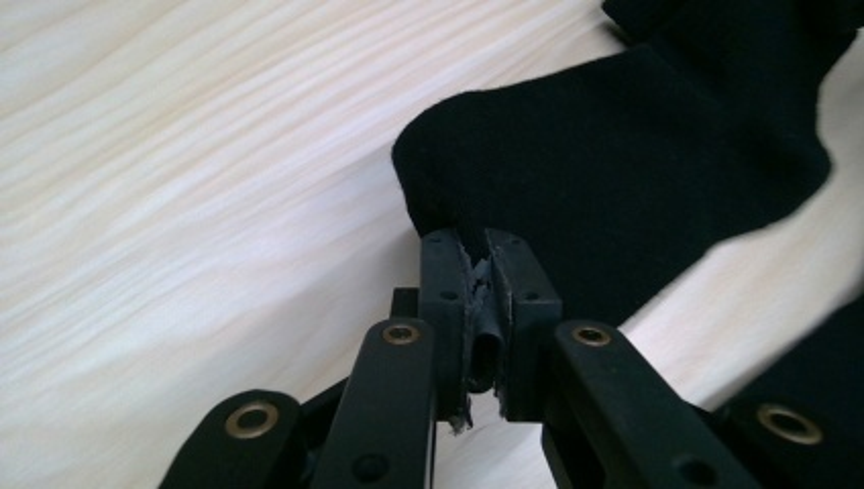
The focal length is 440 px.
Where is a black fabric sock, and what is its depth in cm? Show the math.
Location: (628, 157)
Endpoints: (605, 59), (688, 263)
Apparent size = √((688 − 605)² + (263 − 59)²) = 220 px
Actual size ≈ 8.6 cm
Distance from the camera = focal length × actual size ÷ apparent size = 440 × 8.6 ÷ 220 = 17.2 cm
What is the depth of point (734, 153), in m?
0.18
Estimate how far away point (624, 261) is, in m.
0.15
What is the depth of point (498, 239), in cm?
10.3
